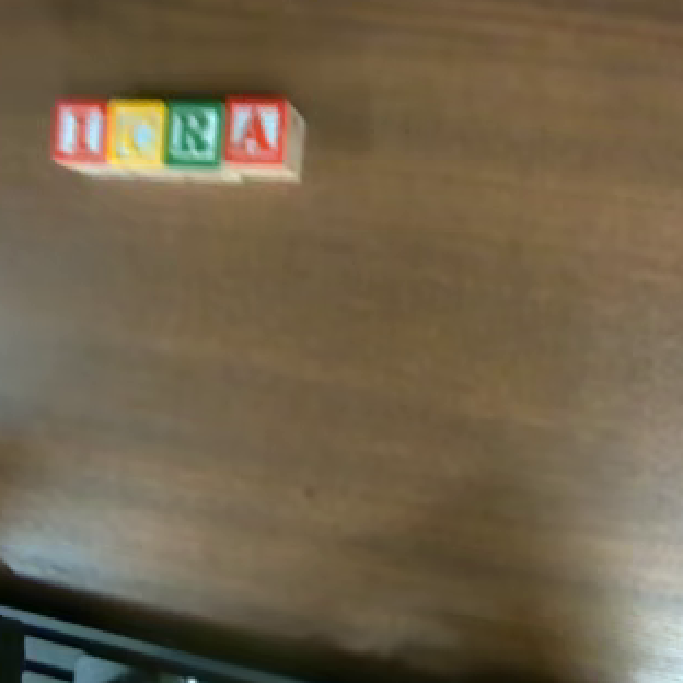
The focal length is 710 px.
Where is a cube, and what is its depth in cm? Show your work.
Location: (136, 114)
Endpoints: (135, 174), (137, 100)
Apparent span = sqrt((137 - 135)**2 + (174 - 100)**2) = 74 px
Physical span ~ 3.5 cm
Depth = focal length * physical span / apparent span = 710 * 3.5 / 74 = 33.6 cm
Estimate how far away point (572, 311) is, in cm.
33.3
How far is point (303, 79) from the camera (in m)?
0.355
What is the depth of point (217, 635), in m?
0.381
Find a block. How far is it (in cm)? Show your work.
Location: (261, 119)
Endpoints: (262, 177), (266, 98)
Apparent span = sqrt((266 - 262)**2 + (177 - 98)**2) = 79 px
Physical span ~ 3.6 cm
Depth = focal length * physical span / apparent span = 710 * 3.6 / 79 = 32.4 cm
